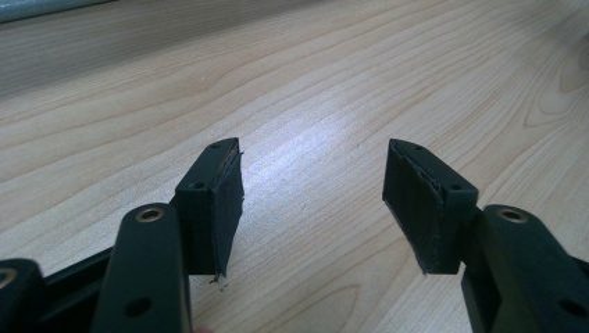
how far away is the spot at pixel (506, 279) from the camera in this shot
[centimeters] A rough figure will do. Approx. 6 cm.
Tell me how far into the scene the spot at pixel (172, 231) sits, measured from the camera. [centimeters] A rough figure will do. Approx. 7 cm.
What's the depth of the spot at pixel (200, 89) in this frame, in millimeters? Approx. 158 mm.
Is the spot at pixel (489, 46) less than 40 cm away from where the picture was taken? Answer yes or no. Yes.
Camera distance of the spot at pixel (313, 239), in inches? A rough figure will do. Approx. 5 in.
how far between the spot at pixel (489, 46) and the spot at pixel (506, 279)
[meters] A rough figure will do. Approx. 0.26 m.
